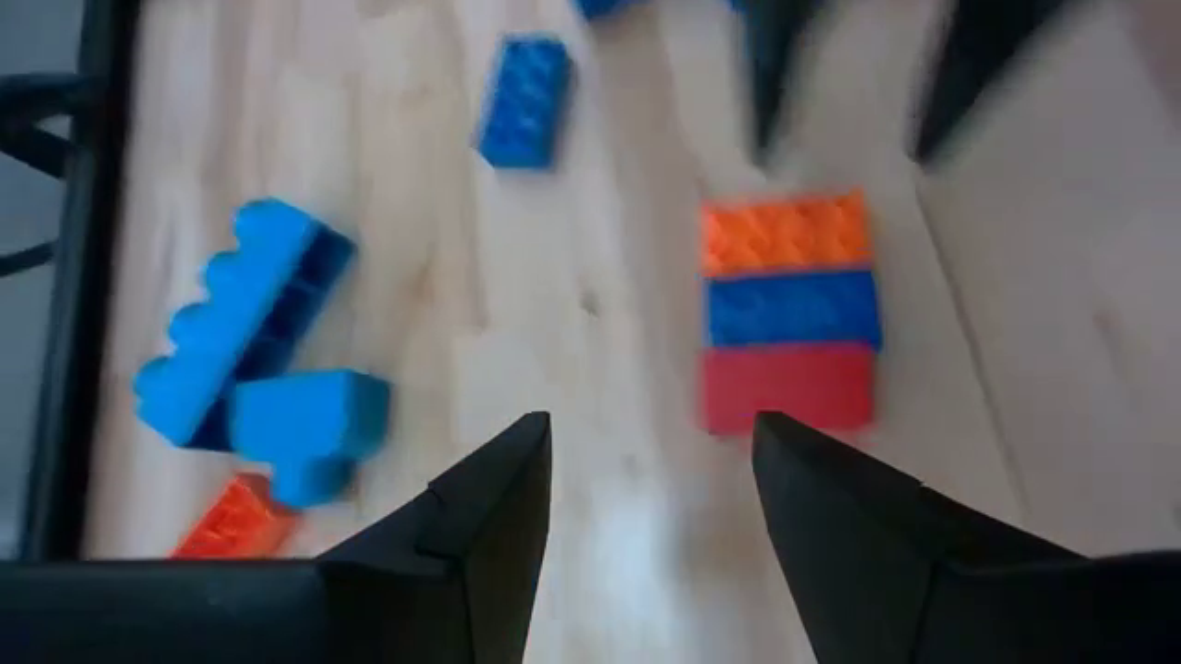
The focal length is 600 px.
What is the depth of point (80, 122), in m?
0.39
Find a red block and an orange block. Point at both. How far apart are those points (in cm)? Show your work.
Red block: pixel (805, 380), depth ≈ 21.4 cm
Orange block: pixel (801, 233), depth ≈ 23.7 cm
Gap across the image ≈ 5.7 cm
Depth gap = 23.7 - 21.4 = 2.3 cm
Straight-line distance = sqrt(gap across the image^2 + depth gap^2) = sqrt(5.7^2 + 2.3^2) = 6.1 cm
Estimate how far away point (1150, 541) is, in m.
0.20
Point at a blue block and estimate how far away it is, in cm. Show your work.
Position in the image: (235, 332)
Edges: (167, 439), (307, 215)
Size in the image = sqrt((307 - 167)^2 + (439 - 215)^2) = 264 px
Physical size ≈ 12.7 cm
Distance = focal length * physical size / size in the image = 600 * 12.7 / 264 = 28.9 cm
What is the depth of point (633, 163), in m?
0.29
